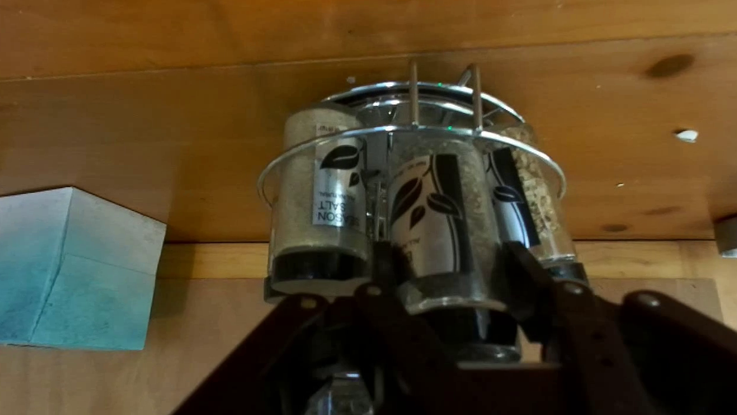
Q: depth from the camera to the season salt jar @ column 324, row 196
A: The camera is 0.177 meters from the season salt jar @ column 324, row 196.
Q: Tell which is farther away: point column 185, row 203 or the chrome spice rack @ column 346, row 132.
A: Point column 185, row 203 is the farther one.
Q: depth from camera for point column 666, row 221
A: 0.401 meters or so.
